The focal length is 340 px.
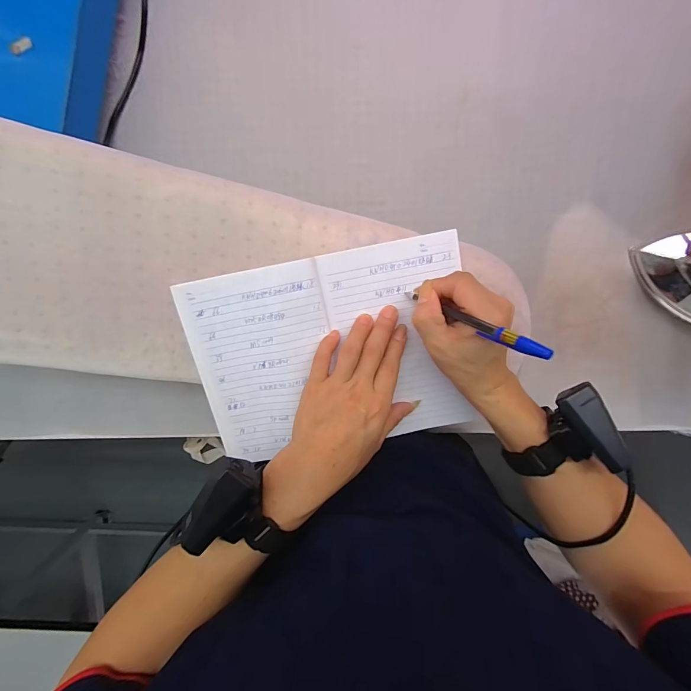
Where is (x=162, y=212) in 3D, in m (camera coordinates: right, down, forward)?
(-0.177, -0.129, 0.334)

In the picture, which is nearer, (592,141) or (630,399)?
(592,141)

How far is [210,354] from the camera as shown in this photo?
1.179ft

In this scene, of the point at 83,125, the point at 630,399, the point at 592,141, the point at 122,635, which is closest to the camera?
the point at 122,635

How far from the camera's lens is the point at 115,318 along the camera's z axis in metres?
0.351

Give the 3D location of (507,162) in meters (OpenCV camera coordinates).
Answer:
(0.233, -0.262, 0.496)

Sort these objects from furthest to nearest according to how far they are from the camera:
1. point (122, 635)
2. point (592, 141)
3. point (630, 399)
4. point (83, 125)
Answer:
1. point (630, 399)
2. point (592, 141)
3. point (83, 125)
4. point (122, 635)

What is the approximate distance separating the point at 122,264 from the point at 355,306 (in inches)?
9.22

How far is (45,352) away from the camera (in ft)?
1.190

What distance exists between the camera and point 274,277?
33.0 centimetres

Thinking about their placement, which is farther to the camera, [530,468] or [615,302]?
[615,302]

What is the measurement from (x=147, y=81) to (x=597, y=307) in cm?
73.2

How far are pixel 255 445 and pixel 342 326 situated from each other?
17.0cm

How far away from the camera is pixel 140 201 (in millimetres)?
332

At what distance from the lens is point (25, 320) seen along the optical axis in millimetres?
353

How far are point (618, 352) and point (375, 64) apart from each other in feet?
1.828

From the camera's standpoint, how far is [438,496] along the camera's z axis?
330 mm

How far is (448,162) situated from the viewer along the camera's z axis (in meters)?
0.496

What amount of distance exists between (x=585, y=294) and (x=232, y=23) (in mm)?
638

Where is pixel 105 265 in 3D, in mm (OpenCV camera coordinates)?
(-236, -79, 340)

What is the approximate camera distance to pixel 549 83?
1.570ft

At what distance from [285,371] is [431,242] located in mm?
197
